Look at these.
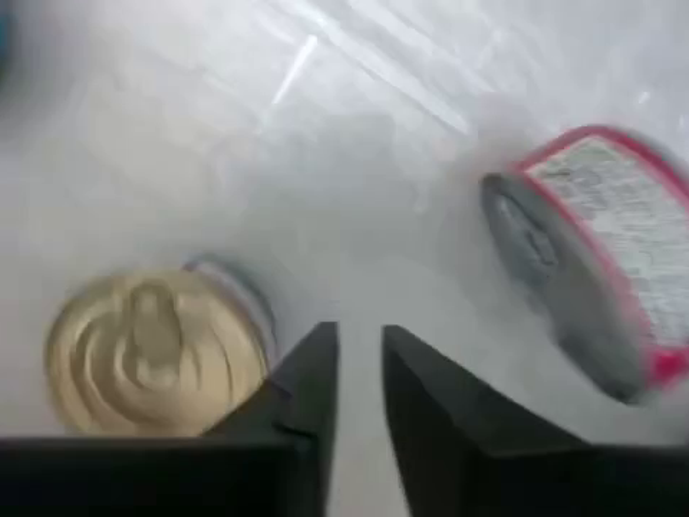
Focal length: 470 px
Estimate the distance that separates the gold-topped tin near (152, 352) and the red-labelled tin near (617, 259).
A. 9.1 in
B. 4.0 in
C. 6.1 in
C. 6.1 in

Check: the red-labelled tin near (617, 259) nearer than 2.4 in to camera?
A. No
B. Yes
A. No

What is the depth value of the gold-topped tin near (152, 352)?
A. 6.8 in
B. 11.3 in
A. 6.8 in

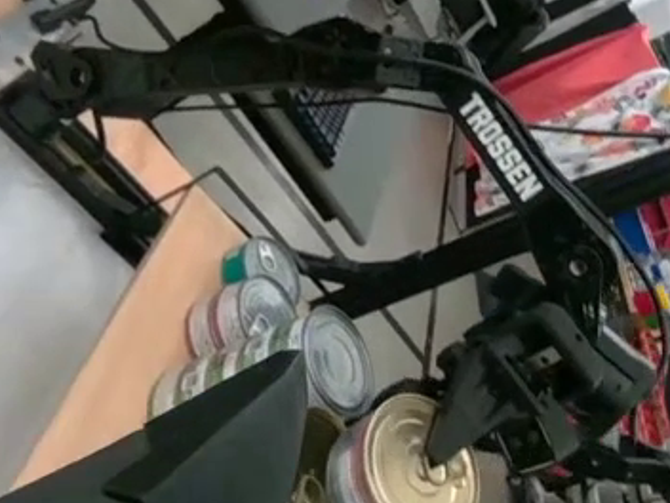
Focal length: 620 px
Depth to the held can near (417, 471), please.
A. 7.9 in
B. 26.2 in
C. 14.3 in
C. 14.3 in

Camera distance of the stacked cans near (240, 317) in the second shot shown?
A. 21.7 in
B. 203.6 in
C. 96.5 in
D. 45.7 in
A. 21.7 in

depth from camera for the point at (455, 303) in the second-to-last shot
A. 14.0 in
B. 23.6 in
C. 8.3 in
C. 8.3 in

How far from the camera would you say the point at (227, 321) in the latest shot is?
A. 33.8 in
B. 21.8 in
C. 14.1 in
B. 21.8 in

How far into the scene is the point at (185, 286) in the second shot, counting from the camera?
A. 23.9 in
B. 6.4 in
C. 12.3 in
A. 23.9 in

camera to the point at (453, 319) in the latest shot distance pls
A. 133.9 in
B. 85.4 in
A. 133.9 in

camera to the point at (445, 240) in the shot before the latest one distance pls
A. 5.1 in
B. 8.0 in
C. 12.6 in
B. 8.0 in

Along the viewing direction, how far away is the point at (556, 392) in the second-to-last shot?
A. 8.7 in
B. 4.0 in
A. 8.7 in

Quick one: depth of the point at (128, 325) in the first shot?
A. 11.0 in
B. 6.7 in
B. 6.7 in

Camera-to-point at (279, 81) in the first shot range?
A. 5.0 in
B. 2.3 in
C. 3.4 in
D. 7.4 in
D. 7.4 in

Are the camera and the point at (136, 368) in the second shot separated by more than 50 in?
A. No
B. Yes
A. No

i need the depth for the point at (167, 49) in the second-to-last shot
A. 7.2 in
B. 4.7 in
A. 7.2 in

